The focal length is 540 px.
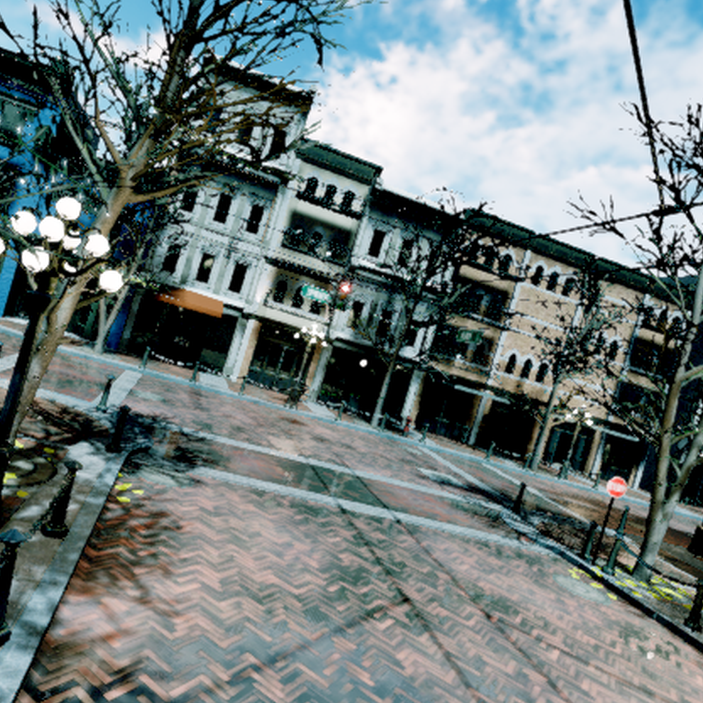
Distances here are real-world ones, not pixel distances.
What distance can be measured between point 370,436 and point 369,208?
38.0ft

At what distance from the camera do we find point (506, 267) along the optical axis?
98.1 feet

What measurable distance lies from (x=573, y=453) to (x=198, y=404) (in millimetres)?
23343

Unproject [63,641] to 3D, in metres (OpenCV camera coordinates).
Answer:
(-2.51, 2.51, 4.53)

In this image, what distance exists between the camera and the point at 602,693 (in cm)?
689

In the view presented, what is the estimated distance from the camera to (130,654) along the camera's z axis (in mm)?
4663

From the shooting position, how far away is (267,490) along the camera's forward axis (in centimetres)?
1063

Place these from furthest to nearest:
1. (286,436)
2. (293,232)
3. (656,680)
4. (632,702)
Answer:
(293,232) > (286,436) > (656,680) > (632,702)

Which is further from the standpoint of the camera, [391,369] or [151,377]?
[391,369]

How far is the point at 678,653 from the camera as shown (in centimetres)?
910

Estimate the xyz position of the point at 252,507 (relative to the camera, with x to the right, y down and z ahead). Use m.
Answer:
(-1.77, 2.72, 9.40)

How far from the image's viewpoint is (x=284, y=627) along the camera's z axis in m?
5.94

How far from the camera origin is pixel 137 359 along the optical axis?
23204 mm

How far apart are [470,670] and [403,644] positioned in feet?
2.62

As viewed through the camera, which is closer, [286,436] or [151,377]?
[286,436]

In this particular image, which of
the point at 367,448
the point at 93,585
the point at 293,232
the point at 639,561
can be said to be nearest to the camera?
the point at 93,585

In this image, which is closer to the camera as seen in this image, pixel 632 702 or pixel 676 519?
pixel 632 702

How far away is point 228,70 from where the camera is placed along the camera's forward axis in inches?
968

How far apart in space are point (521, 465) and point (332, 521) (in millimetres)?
19348

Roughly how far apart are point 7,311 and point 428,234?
20.3 m

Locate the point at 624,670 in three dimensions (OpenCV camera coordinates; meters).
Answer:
(3.70, 4.36, 7.78)

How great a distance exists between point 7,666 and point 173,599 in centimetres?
203

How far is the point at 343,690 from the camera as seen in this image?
5.20 m
